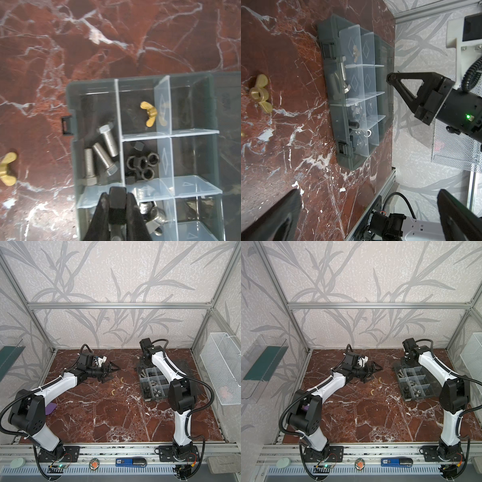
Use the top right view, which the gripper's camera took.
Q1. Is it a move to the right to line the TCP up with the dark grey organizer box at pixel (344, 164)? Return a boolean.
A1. false

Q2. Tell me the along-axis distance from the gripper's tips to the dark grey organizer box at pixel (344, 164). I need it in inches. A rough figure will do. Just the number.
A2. 7

